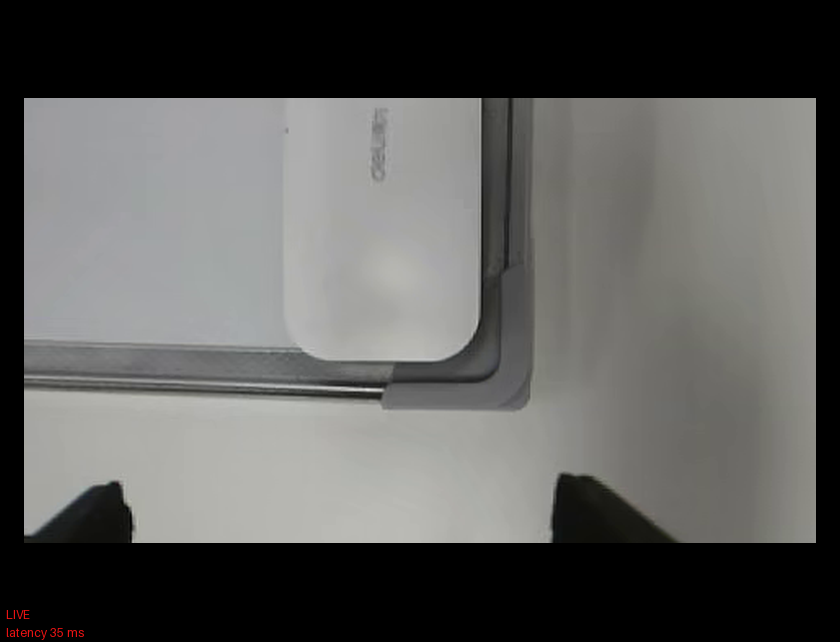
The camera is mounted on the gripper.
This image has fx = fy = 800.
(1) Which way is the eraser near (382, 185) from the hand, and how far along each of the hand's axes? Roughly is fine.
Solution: 1 inch right, 1 inch up, 7 inches forward
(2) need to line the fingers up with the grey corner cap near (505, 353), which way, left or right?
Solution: Right
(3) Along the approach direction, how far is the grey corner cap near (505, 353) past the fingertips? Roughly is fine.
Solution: 6 inches
